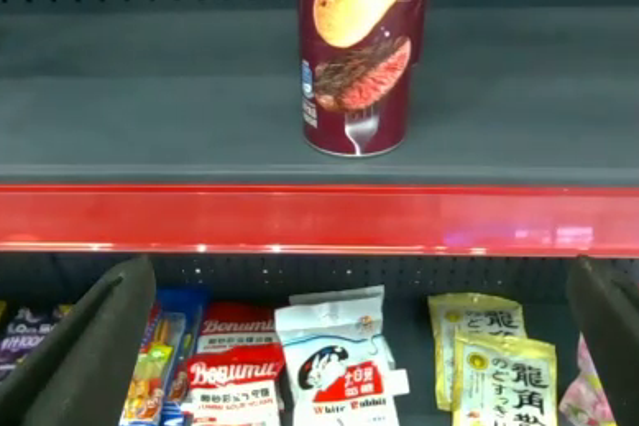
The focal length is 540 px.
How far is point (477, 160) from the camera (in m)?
0.32
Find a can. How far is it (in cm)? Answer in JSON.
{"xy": [357, 28], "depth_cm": 27.1}
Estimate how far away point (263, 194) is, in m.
0.31
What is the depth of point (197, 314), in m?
0.76
